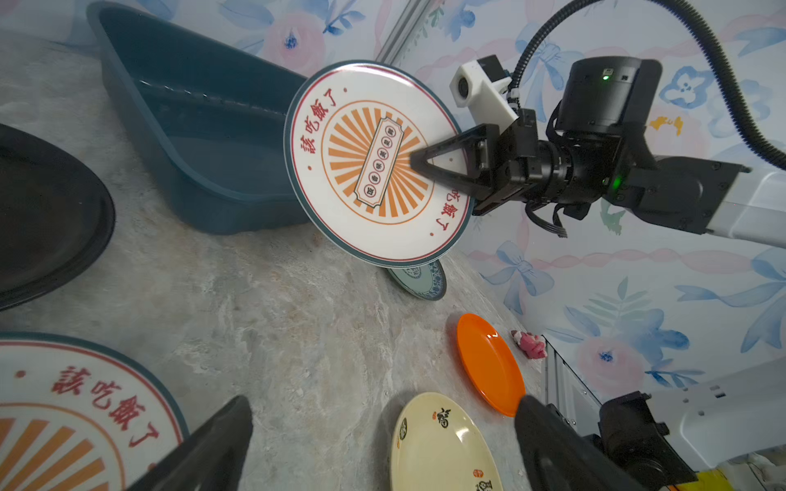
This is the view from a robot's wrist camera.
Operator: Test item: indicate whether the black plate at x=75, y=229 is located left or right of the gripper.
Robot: Left.
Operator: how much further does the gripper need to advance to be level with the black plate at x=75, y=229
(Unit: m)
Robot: 0.116 m along the approach axis.
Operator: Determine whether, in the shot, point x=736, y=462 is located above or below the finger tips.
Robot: In the shot, point x=736, y=462 is below the finger tips.
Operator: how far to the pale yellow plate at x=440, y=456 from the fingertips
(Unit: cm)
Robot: Approximately 25.5 cm.
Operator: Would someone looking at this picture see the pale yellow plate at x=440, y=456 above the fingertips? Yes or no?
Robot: No.
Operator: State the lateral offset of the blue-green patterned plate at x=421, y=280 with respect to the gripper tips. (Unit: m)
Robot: 0.057 m right, roughly.
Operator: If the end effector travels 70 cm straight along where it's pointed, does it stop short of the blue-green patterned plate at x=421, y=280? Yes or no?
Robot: no
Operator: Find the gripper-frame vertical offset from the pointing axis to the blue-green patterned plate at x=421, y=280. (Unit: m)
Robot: Move 0.163 m down.
